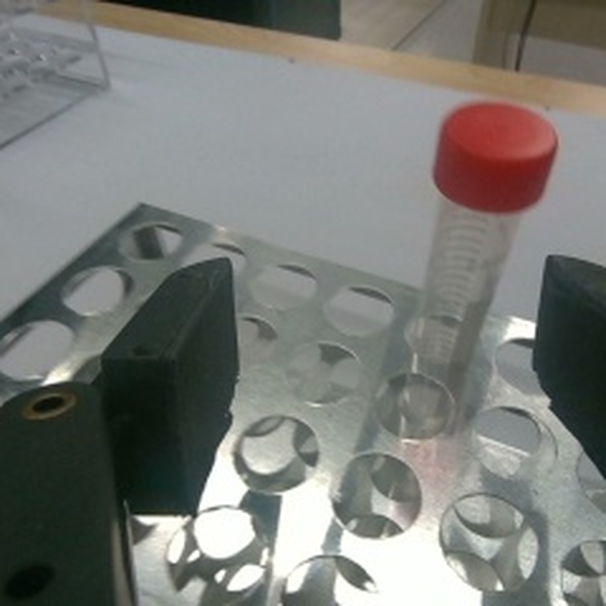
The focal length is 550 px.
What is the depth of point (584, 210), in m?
0.306
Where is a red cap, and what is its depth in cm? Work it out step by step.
Location: (498, 140)
Edge pixels: (440, 144), (548, 170)
Span in pixels = sqrt((548 - 440)^2 + (170 - 144)^2) = 111 px
Actual span ≈ 1.9 cm
Distance from the camera = focal length * actual span / span in pixels = 550 * 1.9 / 111 = 9.4 cm
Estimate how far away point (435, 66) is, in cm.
48.6
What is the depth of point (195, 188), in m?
0.317
